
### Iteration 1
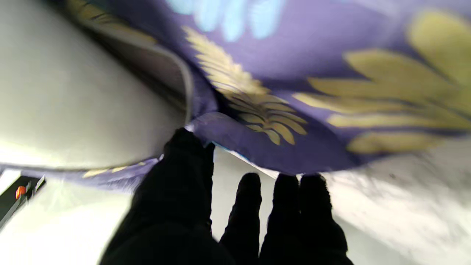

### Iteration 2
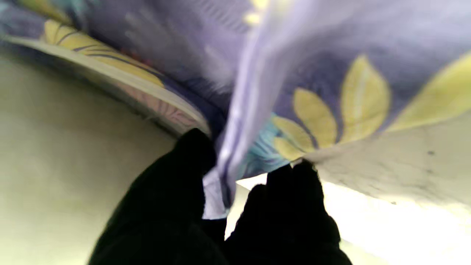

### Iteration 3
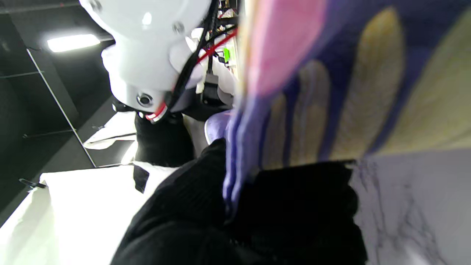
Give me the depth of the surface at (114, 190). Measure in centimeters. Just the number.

88.2

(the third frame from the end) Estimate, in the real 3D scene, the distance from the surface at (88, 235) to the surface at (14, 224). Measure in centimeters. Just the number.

35.1

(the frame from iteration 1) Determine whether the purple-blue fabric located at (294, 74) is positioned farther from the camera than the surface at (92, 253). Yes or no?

No

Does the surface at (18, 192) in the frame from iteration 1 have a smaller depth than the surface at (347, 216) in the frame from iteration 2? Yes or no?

No

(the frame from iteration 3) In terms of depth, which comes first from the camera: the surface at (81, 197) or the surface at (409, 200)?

surface at (409, 200)

